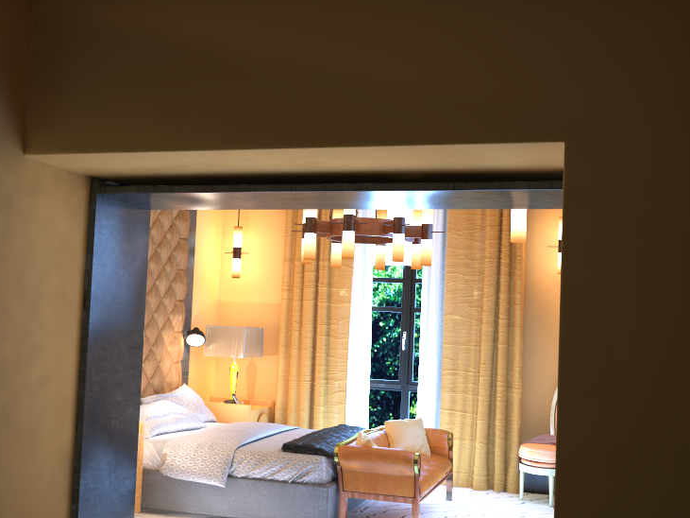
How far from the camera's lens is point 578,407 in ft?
10.4

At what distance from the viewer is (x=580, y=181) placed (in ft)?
10.7

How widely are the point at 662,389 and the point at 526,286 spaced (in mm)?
4924

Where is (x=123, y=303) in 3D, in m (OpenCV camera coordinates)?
(-1.27, 0.26, 4.76)

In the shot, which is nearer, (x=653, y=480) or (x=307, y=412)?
(x=653, y=480)

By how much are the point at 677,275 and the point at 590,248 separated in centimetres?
33

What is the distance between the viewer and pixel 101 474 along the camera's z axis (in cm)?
456

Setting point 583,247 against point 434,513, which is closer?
point 583,247

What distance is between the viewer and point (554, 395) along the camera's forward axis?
772 centimetres

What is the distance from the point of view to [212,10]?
149 inches

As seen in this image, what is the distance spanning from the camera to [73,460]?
438 cm

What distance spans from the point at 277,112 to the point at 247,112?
0.46 ft

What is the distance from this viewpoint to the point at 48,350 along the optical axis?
4.17m

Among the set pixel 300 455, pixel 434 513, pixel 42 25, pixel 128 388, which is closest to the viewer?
pixel 42 25

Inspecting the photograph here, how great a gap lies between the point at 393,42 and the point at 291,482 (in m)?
3.50

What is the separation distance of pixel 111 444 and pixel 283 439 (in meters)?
2.12

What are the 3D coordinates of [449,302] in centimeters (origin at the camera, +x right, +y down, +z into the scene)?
(100, 41, 802)

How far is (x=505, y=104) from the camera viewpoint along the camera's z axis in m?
3.36

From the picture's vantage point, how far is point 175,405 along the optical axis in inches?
282

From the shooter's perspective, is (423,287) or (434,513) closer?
(434,513)

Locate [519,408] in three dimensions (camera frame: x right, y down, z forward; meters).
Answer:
(1.61, 1.38, 7.70)

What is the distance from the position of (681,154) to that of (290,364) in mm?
5695

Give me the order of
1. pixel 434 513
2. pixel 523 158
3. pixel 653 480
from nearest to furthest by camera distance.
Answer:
1. pixel 653 480
2. pixel 523 158
3. pixel 434 513
